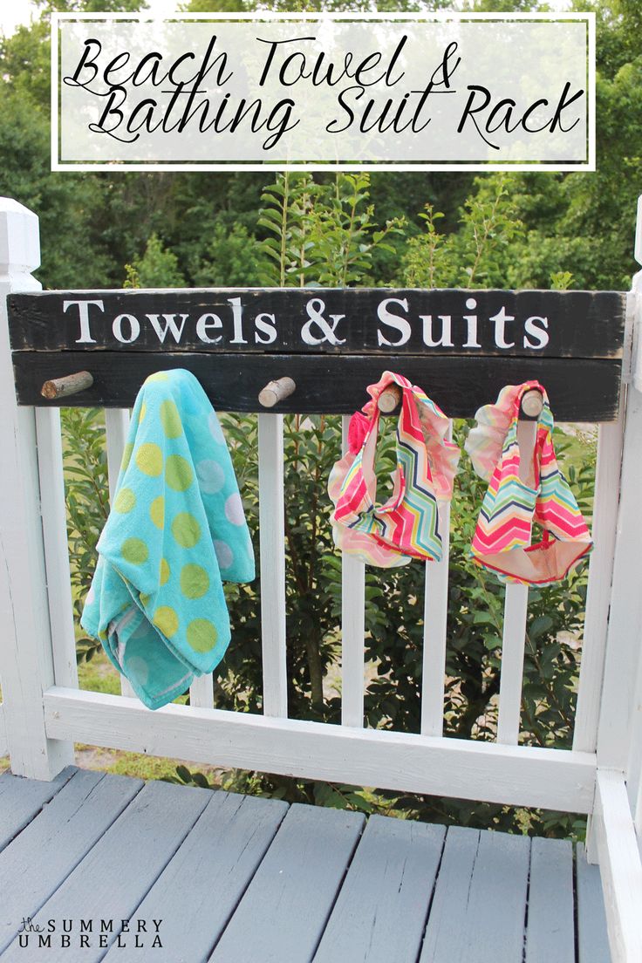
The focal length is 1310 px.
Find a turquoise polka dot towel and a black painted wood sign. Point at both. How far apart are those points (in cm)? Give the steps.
Turquoise polka dot towel: pixel (170, 545), depth ≈ 202.0 cm
Black painted wood sign: pixel (326, 345), depth ≈ 210.1 cm
Gap in the image plane ≈ 39.8 cm
Depth gap = 210.1 − 202.0 = 8.1 cm
Straight-line distance = √(gap in the image plane² + depth gap²) = √(39.8² + 8.1²) = 40.6 cm
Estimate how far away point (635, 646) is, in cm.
210.4
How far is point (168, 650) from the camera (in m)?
2.086
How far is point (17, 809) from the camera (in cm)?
232.9
